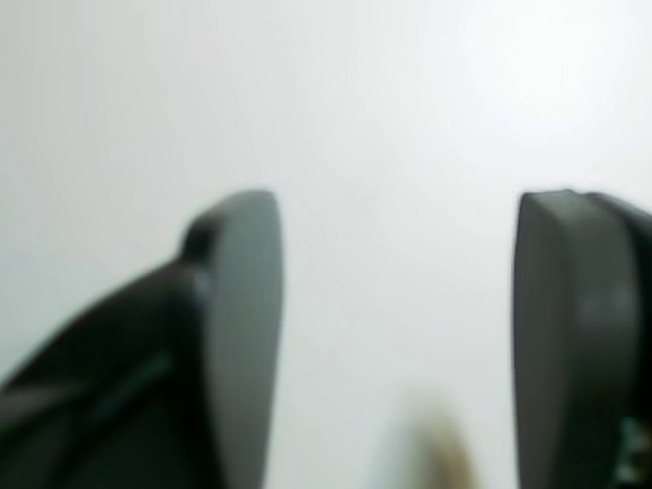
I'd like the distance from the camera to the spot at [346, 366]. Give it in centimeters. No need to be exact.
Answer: 17 centimeters.
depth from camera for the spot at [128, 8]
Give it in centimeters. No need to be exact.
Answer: 20 centimeters.
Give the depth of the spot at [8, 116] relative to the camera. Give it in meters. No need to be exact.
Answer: 0.20 meters.
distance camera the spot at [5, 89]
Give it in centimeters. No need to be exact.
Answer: 20 centimeters.
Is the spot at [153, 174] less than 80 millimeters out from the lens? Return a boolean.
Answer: False
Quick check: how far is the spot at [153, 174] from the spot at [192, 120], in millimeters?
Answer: 15 millimeters.
